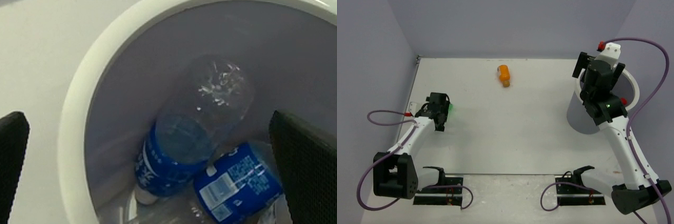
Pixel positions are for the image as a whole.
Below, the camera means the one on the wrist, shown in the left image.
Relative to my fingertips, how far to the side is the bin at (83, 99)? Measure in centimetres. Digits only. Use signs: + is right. -4.0
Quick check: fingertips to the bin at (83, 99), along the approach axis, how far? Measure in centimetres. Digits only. 6.2
